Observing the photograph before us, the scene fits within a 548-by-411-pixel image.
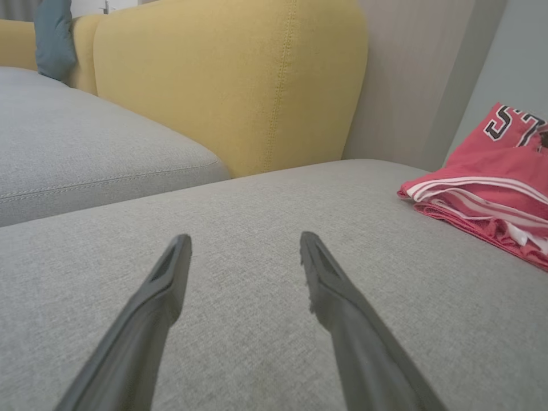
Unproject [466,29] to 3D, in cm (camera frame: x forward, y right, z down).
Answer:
(57.8, 37.5, -34.4)

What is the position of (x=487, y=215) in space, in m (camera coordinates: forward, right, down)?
(0.288, 0.207, 0.010)

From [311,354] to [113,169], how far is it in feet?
1.34

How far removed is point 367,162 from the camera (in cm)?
58.8

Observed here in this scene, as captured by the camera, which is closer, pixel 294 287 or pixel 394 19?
pixel 294 287

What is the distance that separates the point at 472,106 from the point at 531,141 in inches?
22.75

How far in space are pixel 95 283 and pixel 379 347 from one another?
0.15 metres

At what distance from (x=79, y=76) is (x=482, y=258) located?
167.9 cm

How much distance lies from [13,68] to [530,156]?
8.175 feet

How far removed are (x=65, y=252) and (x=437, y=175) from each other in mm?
358

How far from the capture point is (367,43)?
0.65m

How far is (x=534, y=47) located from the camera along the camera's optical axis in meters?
0.66

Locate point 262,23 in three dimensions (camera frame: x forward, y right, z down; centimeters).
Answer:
(51.2, -2.2, -33.0)

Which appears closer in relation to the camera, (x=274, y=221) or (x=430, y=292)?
(x=430, y=292)

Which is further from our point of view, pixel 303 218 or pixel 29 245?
pixel 303 218

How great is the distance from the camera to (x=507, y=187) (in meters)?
0.27

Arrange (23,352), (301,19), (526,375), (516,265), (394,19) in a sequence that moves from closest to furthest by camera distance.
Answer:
(23,352), (526,375), (516,265), (301,19), (394,19)

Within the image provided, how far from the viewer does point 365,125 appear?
73.9 cm

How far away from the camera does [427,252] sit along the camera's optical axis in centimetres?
24.2

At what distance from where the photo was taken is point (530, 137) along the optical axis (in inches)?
12.12

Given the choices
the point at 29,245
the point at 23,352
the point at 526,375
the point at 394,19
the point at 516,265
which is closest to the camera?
the point at 23,352

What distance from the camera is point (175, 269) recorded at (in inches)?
3.16

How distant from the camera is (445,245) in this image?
0.26m
